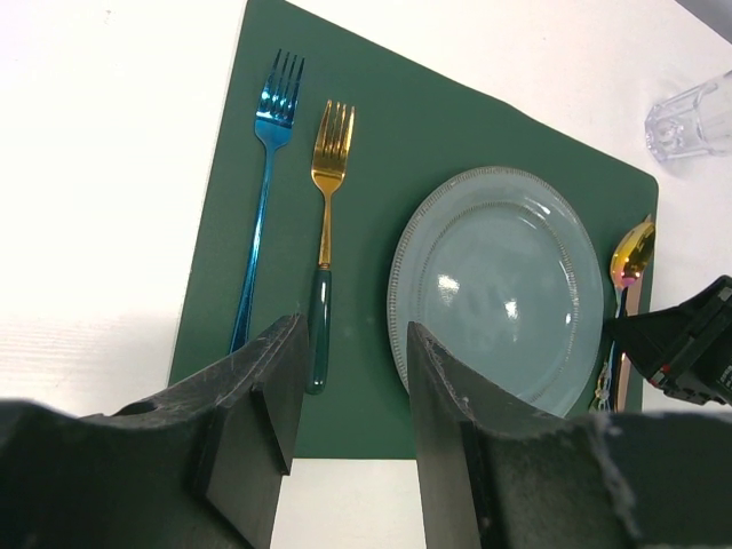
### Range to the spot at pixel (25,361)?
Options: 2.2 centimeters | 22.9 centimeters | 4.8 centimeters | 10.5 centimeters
22.9 centimeters

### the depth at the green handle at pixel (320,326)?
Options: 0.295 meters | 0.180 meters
0.295 meters

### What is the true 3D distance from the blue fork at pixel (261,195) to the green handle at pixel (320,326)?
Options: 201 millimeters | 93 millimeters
93 millimeters

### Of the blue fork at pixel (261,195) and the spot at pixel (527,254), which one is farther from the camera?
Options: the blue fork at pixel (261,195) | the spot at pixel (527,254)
the spot at pixel (527,254)

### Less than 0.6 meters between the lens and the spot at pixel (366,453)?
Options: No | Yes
Yes

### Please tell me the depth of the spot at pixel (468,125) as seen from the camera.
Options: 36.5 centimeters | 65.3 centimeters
36.5 centimeters

